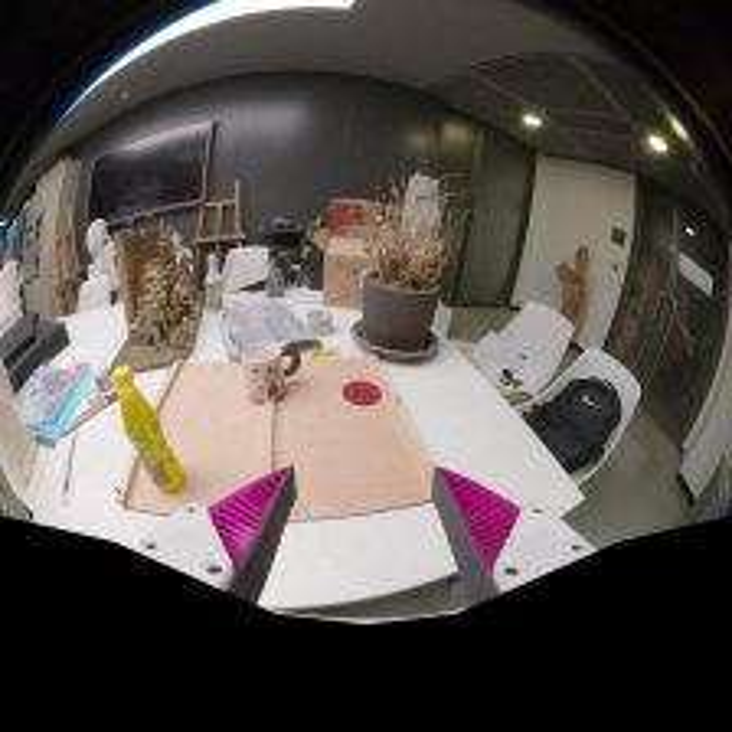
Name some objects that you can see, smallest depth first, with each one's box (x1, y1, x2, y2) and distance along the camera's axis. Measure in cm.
1. yellow bottle: [111, 366, 183, 493], 28.9 cm
2. wooden drawing board: [121, 356, 431, 520], 48.6 cm
3. mug: [242, 343, 301, 405], 54.4 cm
4. brown driftwood sculpture: [114, 229, 203, 373], 63.4 cm
5. black backpack: [523, 379, 621, 471], 82.4 cm
6. mug: [307, 310, 333, 337], 87.0 cm
7. cardboard box: [324, 235, 376, 310], 102.3 cm
8. clear glass bottle: [265, 258, 284, 297], 111.4 cm
9. white chair: [500, 301, 575, 389], 136.2 cm
10. white chair: [222, 245, 268, 294], 183.1 cm
11. wooden easel: [193, 180, 245, 284], 209.7 cm
12. brown driftwood sculpture: [556, 245, 588, 333], 260.7 cm

